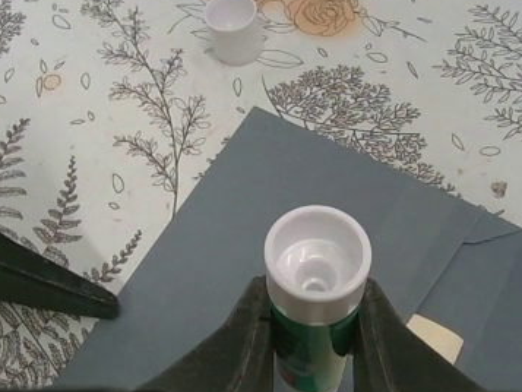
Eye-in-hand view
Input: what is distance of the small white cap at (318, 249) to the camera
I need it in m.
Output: Roughly 0.108 m.
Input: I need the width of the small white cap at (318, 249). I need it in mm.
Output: My estimate is 19 mm.
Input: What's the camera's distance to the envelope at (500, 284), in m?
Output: 0.189 m.
